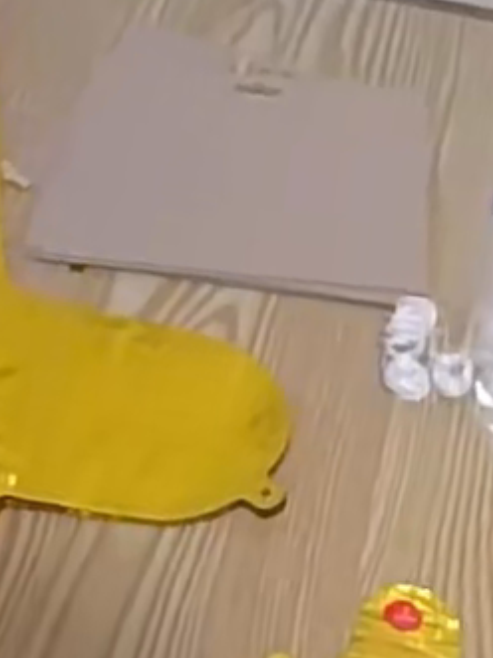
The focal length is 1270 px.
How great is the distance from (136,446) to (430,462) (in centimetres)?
13.1

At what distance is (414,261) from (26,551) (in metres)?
0.261

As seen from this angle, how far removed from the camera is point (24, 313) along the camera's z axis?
1.988ft

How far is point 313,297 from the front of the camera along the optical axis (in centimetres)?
63.5

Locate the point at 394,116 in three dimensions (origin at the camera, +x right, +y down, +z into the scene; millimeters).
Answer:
(84, -120, 733)

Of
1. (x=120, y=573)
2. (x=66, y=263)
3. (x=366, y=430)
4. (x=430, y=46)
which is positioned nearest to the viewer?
(x=120, y=573)

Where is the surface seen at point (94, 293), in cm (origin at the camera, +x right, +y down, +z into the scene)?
(-7.5, -1.7, 62.5)

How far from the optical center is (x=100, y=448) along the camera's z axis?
549 mm

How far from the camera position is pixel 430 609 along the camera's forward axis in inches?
19.97

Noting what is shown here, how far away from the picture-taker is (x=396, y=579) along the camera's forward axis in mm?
520

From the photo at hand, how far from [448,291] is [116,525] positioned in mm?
220

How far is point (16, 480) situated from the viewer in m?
0.531

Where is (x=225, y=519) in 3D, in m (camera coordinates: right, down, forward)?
(-0.009, 0.081, 0.534)

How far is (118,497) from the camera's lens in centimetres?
53.3

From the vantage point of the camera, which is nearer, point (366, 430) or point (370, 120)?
point (366, 430)

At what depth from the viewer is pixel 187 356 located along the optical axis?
0.595m

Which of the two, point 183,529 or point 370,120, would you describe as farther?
point 370,120

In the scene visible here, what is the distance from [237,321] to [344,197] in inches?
4.39

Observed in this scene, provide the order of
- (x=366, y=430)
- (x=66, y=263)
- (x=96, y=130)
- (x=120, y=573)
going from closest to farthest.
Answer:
(x=120, y=573)
(x=366, y=430)
(x=66, y=263)
(x=96, y=130)

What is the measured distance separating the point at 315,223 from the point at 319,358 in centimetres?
10.2

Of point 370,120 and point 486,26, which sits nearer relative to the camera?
point 370,120

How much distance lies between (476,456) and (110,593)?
0.176 meters

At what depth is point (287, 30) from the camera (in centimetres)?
80.4
